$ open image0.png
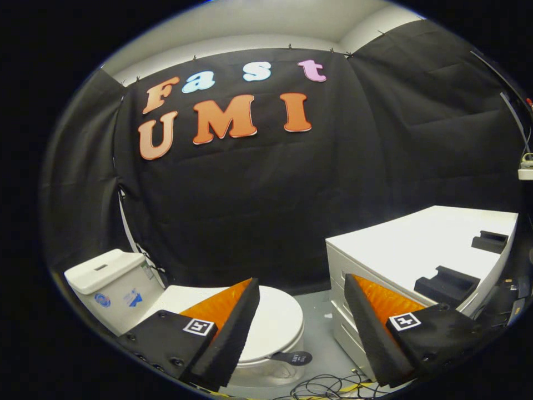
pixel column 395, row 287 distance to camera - 21 centimeters
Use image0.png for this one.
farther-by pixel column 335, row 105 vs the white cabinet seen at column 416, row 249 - 74 centimeters
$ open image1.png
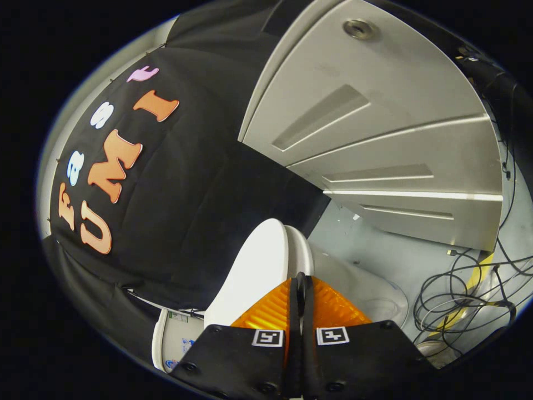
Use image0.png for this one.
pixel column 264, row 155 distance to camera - 106 centimeters
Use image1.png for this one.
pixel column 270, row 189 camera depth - 112 centimeters
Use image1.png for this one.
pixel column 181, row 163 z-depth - 94 centimeters
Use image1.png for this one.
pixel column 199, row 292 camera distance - 117 centimeters
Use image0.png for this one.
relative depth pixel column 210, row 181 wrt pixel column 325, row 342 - 45 centimeters
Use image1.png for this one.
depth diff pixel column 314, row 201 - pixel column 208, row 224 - 17 centimeters
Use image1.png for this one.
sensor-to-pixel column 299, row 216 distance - 124 centimeters
